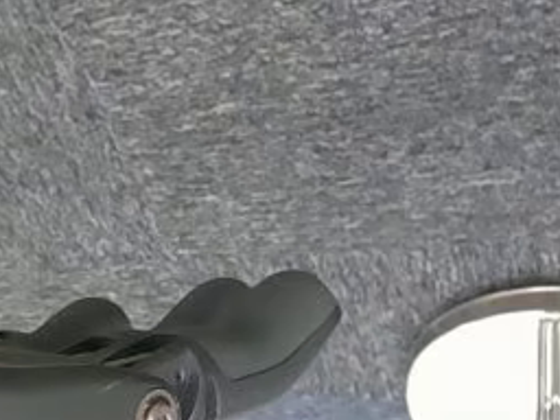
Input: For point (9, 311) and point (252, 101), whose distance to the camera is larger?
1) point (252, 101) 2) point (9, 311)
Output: 2
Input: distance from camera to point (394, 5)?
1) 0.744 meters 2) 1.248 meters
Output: 1
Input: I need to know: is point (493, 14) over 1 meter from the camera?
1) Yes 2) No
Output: 2
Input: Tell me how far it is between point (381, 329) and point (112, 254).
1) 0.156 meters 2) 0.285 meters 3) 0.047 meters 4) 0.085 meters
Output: 2
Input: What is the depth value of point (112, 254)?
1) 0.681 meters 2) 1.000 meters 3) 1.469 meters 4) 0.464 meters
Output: 2
